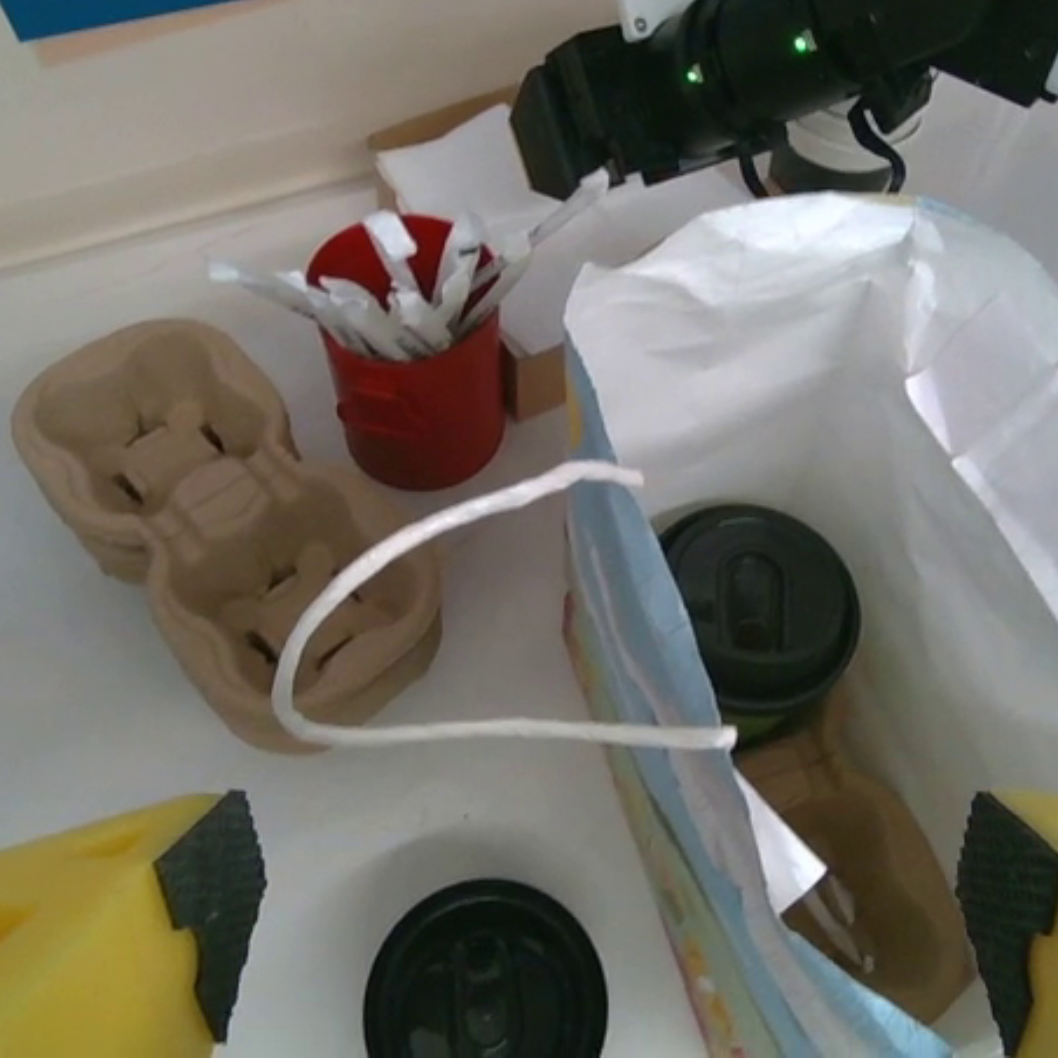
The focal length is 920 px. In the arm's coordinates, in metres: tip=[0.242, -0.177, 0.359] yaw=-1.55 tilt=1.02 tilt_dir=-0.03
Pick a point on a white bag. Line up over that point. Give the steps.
White bag: at (1012, 476)
Where the gripper would land: (548, 1019)
Gap right in the image ~ 0.129 m
Gap up in the image ~ 0.127 m
Image right, in the arm's axes = (cos(yaw), sin(yaw)) = (cos(-1.55), sin(-1.55)) = (0.021, -1.000)
Image up, in the arm's axes = (-sin(yaw), cos(yaw)) = (1.000, 0.021)
Move = gap right * image right + gap up * image up = 0.129 * (0.021, -1.000) + 0.127 * (1.000, 0.021) = (0.130, -0.126) m
Target = tip + move = (0.242, -0.177) + (0.130, -0.126) = (0.372, -0.303) m
Length of the move = sqrt(0.130**2 + (-0.126)**2) = 0.181 m
Lined up before moving (within 0.02 m)? 0.181 >= 0.02, so no
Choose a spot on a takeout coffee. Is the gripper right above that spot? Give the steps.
Takeout coffee: at (757, 605)
Where the gripper would land: (548, 1019)
Gap right in the image ~ 0.075 m
Gap up in the image ~ 0.133 m
Image right, in the arm's axes = (cos(yaw), sin(yaw)) = (cos(-1.55), sin(-1.55)) = (0.021, -1.000)
Image up, in the arm's axes = (-sin(yaw), cos(yaw)) = (1.000, 0.021)
Move = gap right * image right + gap up * image up = 0.075 * (0.021, -1.000) + 0.133 * (1.000, 0.021) = (0.135, -0.072) m
Target = tip + move = (0.242, -0.177) + (0.135, -0.072) = (0.377, -0.249) m
Length of the move = sqrt(0.135**2 + (-0.072)**2) = 0.153 m
Lined up (within 0.02 m)? 0.153 >= 0.02, so no
